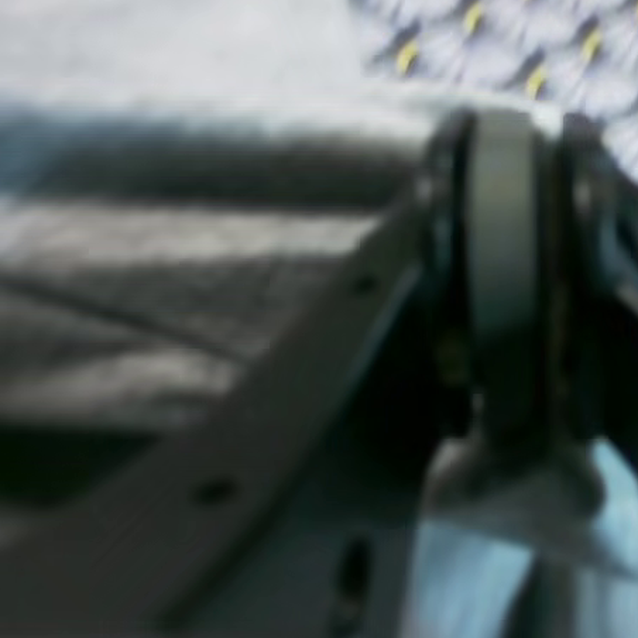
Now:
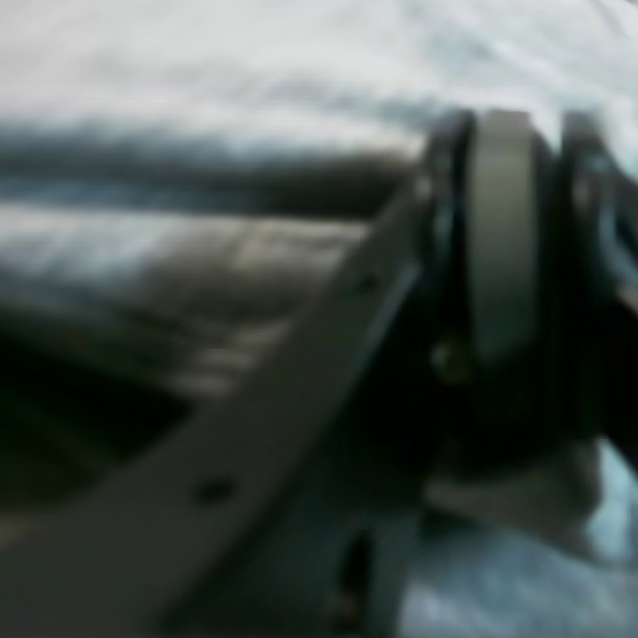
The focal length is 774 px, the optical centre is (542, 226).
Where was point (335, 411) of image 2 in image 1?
on the gripper
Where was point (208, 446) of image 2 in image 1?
on the gripper
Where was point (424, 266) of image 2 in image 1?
on the gripper
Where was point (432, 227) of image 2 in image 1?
on the gripper
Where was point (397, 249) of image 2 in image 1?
on the gripper
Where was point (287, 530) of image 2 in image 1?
on the gripper
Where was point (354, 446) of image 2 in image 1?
on the gripper
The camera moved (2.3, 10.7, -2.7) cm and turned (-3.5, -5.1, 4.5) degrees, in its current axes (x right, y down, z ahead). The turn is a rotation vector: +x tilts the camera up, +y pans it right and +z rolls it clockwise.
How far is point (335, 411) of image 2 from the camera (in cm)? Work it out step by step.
Match in image 1: it moves with the camera, so can't triangulate
Depth ≈ 6.6 cm
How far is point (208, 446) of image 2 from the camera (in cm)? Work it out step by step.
Match in image 1: it moves with the camera, so can't triangulate
Depth ≈ 6.2 cm
